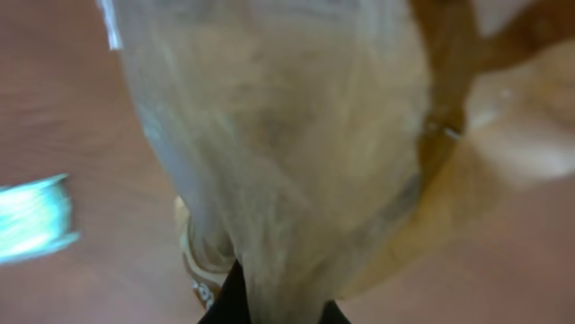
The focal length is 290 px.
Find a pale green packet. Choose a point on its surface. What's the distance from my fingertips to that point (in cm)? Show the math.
Where the fingertips would meet: at (284, 268), depth ≈ 9.5 cm
Pale green packet: at (37, 233), depth ≈ 32.1 cm
Forward = object depth - fingertip depth = 32.1 - 9.5 = 22.6 cm
Right of the fingertips ≈ -27.5 cm
Down from the fingertips ≈ 4.6 cm
Straight-line distance = √(forward² + right² + down²) = √(22.6² + (-27.5)² + 4.6²) = 35.9 cm
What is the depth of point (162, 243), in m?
0.35
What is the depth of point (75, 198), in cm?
34.0
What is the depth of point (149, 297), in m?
0.33
